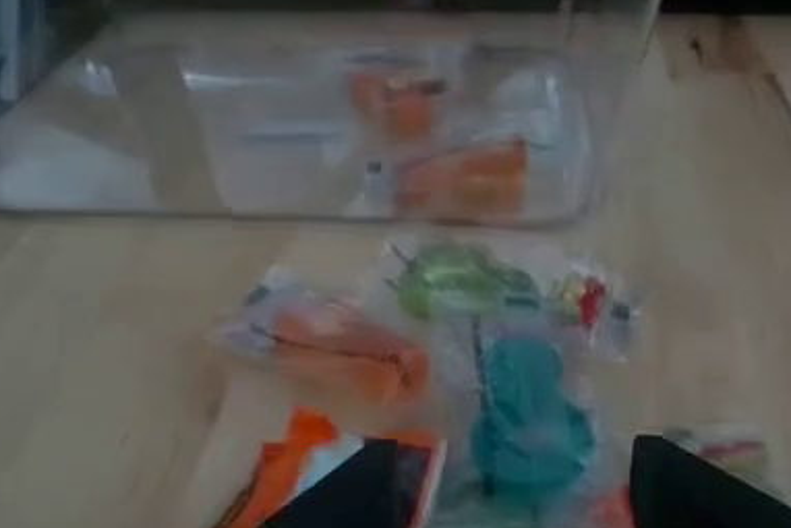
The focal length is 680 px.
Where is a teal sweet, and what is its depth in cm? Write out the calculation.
Position in the image: (535, 440)
Opposite edges: (470, 444), (566, 399)
Apparent size = sqrt((566 - 470)**2 + (444 - 399)**2) = 106 px
Physical size ~ 2.3 cm
Depth = focal length * physical size / apparent size = 680 * 2.3 / 106 = 14.8 cm
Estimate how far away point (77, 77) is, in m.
0.312
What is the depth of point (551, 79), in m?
0.295
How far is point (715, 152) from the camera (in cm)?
25.3
